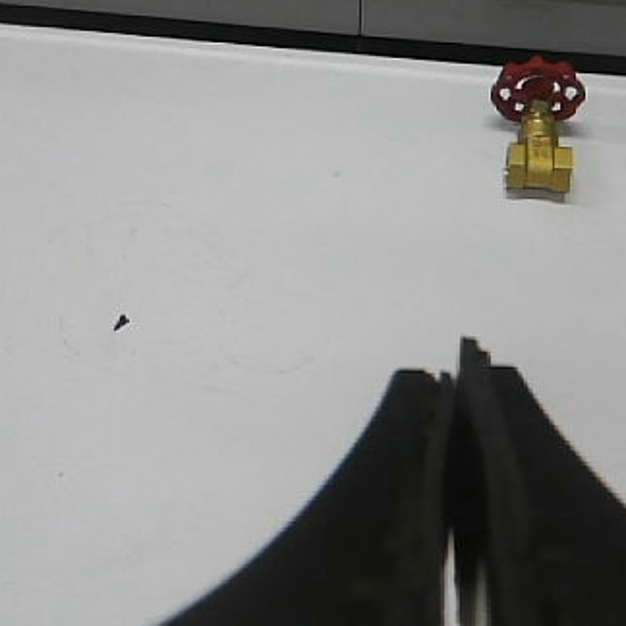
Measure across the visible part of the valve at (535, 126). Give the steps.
Actual size: about 7.2 cm
Endpoints: (530, 188), (541, 59)
Apparent size = sqrt((541 - 530)^2 + (188 - 59)^2) = 129 px
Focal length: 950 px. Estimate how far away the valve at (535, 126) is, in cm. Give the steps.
Depth = focal length * actual size / apparent size = 950 * 7.2 / 129 = 53.0 cm
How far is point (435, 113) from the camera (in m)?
0.554
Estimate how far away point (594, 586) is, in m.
0.071
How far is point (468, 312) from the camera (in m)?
0.442
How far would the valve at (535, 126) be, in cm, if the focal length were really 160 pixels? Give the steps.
Depth = focal length * actual size / apparent size = 160 * 7.2 / 129 = 8.9 cm
